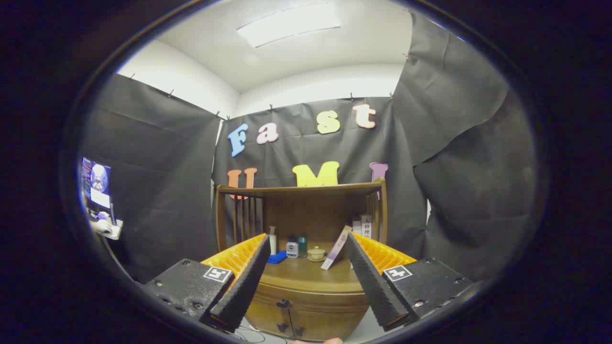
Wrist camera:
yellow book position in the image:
Not in this picture
